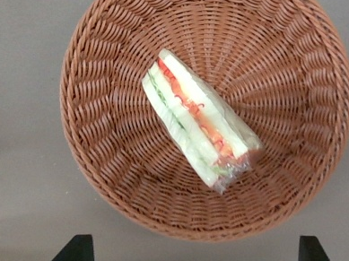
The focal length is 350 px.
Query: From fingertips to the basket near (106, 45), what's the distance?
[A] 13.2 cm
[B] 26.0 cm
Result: B
